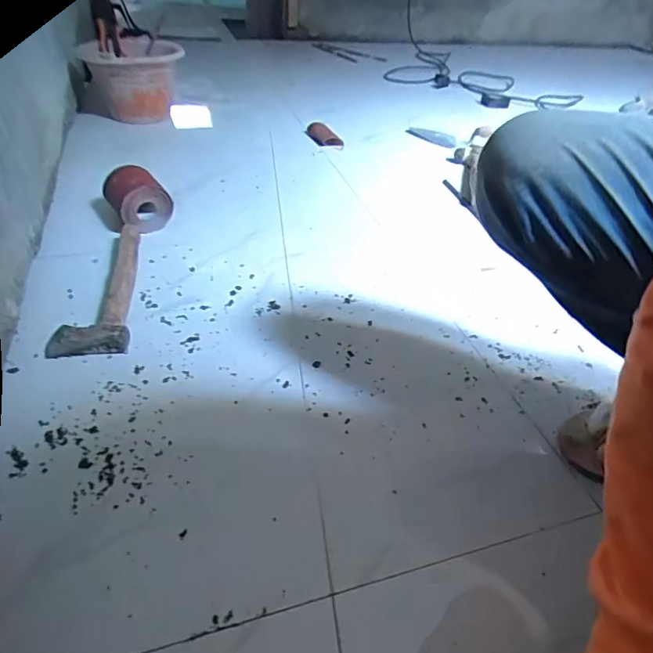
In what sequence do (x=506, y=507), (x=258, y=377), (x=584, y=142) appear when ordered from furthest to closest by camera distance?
(x=258, y=377)
(x=506, y=507)
(x=584, y=142)

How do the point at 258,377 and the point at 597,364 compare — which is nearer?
the point at 258,377

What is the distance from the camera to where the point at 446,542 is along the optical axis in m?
0.44

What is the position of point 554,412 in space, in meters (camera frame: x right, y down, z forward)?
(0.282, 0.106, 0.577)

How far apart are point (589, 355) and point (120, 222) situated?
2.594 ft

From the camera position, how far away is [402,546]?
1.436 ft

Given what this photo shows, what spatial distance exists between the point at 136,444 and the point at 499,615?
0.39 meters

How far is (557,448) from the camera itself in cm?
53.0

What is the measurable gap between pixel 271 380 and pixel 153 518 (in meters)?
0.21

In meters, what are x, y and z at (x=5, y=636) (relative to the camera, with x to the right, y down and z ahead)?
(-0.252, 0.244, 0.367)

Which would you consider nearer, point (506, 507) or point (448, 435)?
point (506, 507)

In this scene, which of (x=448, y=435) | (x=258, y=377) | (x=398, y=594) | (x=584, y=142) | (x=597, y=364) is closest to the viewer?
(x=584, y=142)

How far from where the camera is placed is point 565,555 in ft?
1.43

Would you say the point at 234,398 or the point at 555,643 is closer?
the point at 555,643

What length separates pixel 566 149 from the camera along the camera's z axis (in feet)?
1.20

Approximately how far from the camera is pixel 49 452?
1.624 ft

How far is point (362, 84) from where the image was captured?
1931 mm

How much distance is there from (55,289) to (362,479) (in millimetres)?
530

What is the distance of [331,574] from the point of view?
41.6cm

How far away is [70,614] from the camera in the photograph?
0.38 meters

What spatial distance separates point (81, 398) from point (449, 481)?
431 mm

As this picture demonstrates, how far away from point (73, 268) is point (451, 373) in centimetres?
59.4

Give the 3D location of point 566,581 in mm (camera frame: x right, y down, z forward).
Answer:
(215, 229, 420)
